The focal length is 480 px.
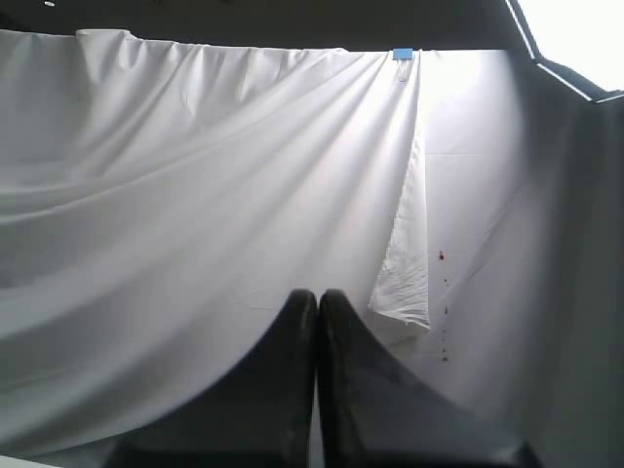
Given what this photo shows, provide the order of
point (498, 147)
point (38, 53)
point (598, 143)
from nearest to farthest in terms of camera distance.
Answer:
point (598, 143) < point (498, 147) < point (38, 53)

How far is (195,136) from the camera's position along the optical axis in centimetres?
127.7

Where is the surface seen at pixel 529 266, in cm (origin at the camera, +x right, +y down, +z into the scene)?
(52.1, 12.5, 115.6)

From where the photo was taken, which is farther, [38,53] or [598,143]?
[38,53]

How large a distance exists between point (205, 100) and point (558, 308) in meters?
1.03

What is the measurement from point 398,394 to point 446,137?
1.21 meters

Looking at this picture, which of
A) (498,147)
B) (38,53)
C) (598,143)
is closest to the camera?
(598,143)

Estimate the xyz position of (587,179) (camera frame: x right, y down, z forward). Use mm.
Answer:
(649, -81, 1140)

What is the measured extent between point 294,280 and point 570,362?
2.200 feet

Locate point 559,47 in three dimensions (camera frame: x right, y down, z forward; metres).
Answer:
(0.542, -0.366, 1.063)

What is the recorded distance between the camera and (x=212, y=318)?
1.24m

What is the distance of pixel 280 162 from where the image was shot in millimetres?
1253

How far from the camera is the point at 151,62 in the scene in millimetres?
1337

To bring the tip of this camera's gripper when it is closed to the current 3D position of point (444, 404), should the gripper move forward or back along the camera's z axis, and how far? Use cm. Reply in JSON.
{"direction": "back", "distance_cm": 5.3}

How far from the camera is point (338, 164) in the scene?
1.24 meters

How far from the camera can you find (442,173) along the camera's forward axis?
3.955 feet

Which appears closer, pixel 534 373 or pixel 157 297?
pixel 534 373

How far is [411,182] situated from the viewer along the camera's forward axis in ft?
3.91

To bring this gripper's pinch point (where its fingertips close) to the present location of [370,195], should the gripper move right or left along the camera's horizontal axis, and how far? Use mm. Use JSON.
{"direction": "right", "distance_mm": 146}

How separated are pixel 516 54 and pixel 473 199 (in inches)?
14.95

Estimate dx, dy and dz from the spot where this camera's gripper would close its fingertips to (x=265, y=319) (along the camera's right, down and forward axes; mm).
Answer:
(-118, 234, 1102)

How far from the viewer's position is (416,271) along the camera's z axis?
116.1 cm

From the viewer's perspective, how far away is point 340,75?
1244 mm

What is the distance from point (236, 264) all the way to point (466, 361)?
61.3cm

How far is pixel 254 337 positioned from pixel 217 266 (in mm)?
205

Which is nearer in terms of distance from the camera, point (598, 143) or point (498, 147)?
point (598, 143)

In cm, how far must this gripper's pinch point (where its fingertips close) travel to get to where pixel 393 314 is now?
105.8
